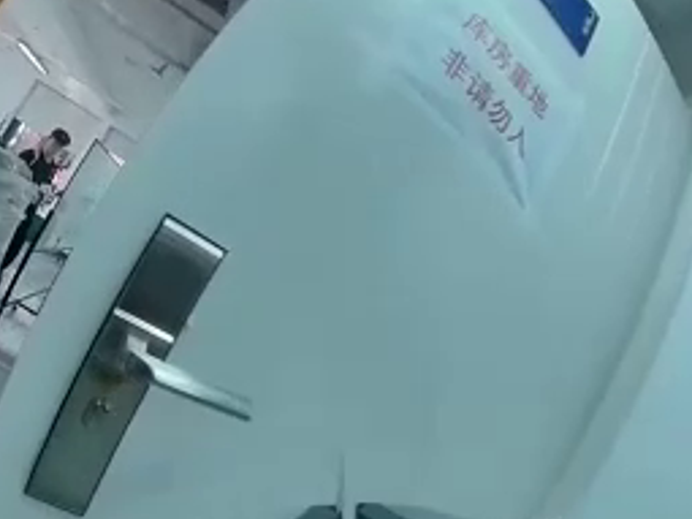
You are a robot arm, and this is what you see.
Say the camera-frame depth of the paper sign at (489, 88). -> 491 millimetres
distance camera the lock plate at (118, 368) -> 378 millimetres
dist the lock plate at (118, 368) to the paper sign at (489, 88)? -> 568 millimetres
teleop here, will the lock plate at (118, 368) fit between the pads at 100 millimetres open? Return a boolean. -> true
